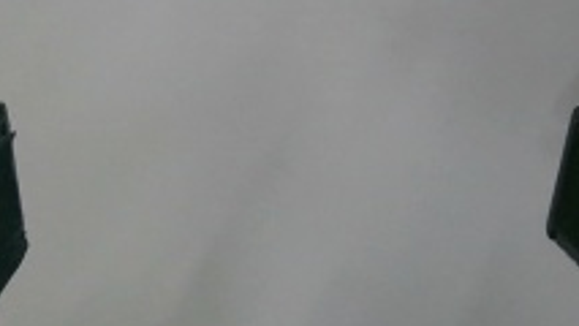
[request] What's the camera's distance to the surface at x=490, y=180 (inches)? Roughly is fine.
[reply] Roughly 8 in
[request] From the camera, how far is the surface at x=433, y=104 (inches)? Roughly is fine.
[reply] Roughly 9 in
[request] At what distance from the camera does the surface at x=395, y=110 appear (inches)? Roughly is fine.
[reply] Roughly 9 in
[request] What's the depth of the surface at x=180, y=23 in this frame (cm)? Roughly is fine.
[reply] Roughly 22 cm
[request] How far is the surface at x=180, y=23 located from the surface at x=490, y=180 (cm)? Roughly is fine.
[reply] Roughly 13 cm
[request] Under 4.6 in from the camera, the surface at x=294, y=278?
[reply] No
